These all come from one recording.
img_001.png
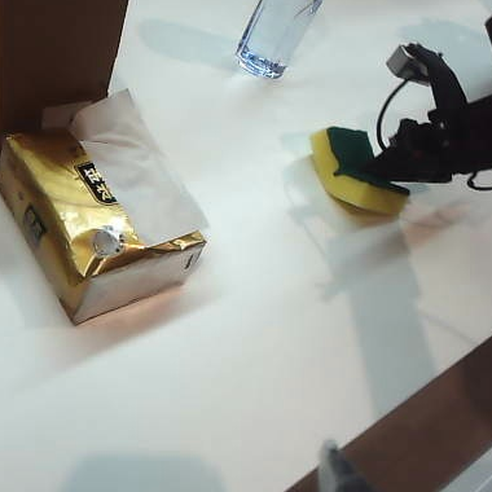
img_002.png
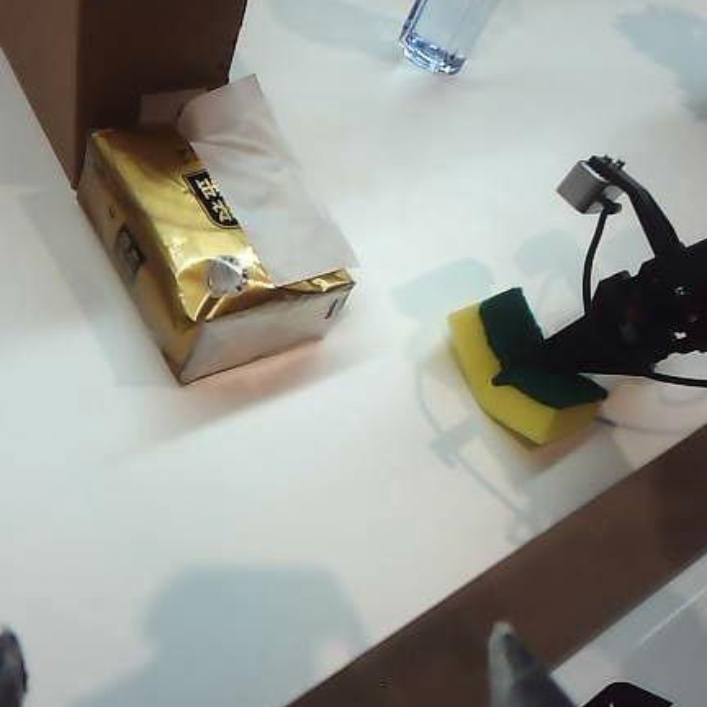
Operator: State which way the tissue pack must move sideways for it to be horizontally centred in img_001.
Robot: Right
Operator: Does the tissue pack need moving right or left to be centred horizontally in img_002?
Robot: Right
